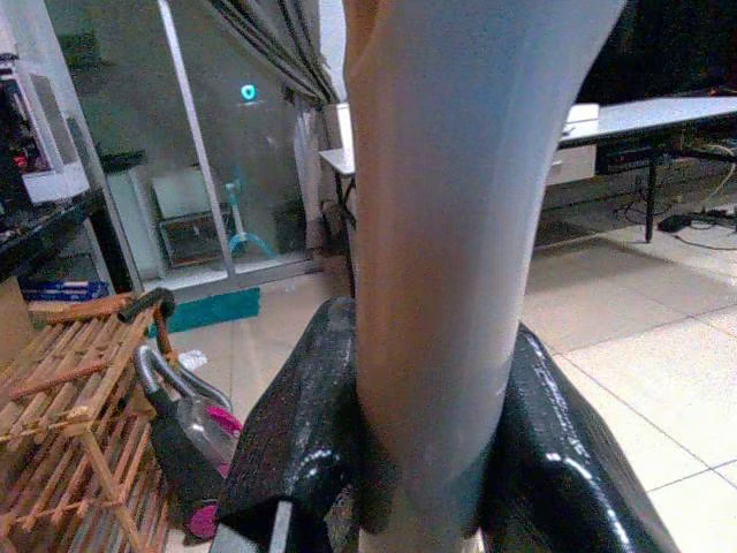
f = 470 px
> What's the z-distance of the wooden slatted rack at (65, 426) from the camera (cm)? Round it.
I'd say 75 centimetres.
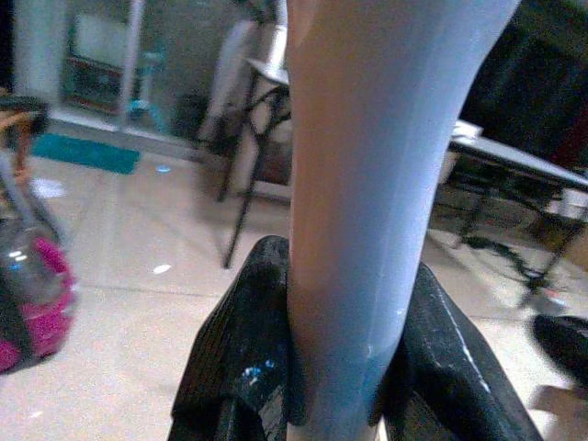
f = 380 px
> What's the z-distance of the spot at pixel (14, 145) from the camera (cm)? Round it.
I'd say 90 centimetres.
